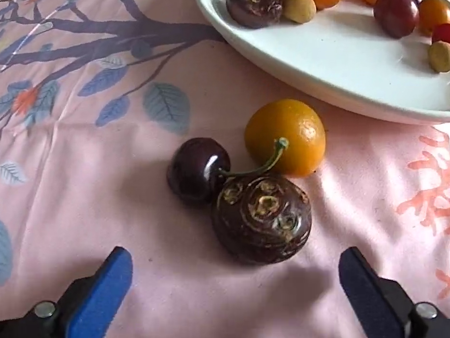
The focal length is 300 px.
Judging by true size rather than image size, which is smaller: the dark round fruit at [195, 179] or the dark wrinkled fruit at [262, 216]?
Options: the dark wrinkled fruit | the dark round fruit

the dark round fruit

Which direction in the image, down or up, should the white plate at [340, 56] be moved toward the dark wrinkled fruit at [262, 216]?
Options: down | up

down

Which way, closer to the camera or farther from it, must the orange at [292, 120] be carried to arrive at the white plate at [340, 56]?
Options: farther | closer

farther

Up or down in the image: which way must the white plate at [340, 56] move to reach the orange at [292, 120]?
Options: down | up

down

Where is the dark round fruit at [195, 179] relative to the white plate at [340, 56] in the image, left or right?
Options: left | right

left

